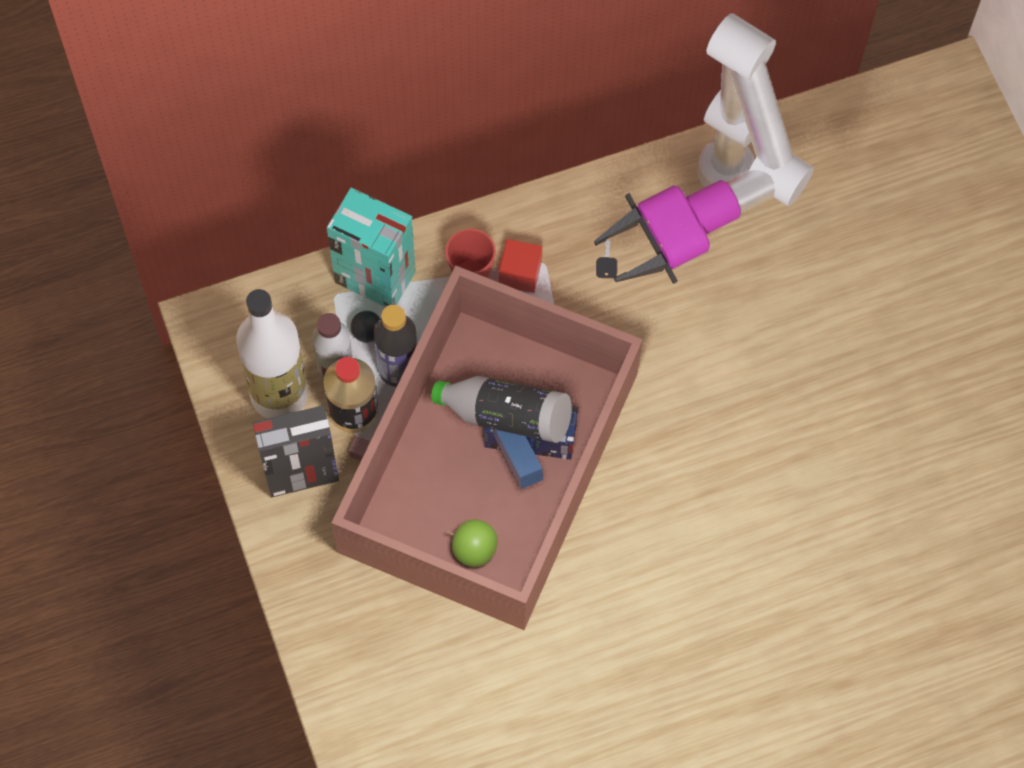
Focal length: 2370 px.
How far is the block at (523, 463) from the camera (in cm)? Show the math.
Real size ~ 7.4 cm
Edges: (507, 432), (534, 483)
Apparent size = sqrt((534 - 507)**2 + (483 - 432)**2) = 58 px
Depth = focal length * real size / apparent size = 2370 * 7.4 / 58 = 302.4 cm
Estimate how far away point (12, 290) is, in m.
3.943
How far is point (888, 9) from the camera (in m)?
4.160
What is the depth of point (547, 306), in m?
3.031
